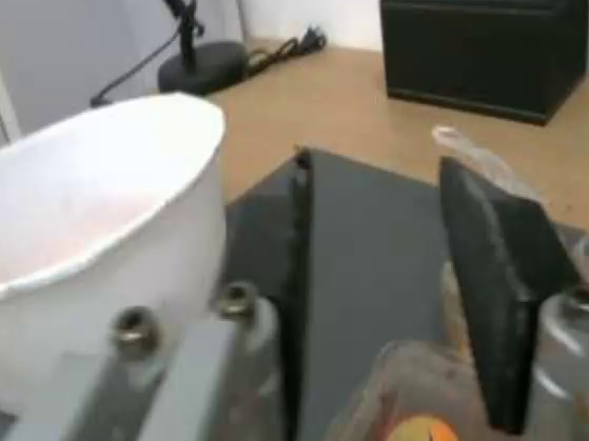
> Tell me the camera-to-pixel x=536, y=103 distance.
Pixel x=536, y=103 sits about 49.5 centimeters away.
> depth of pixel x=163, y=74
Estimated at 82.1 centimeters.
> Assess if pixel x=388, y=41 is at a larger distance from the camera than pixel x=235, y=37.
No
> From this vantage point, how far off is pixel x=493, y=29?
Looks like 50.2 centimeters.
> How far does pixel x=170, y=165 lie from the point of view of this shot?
Looks like 48.0 centimeters.
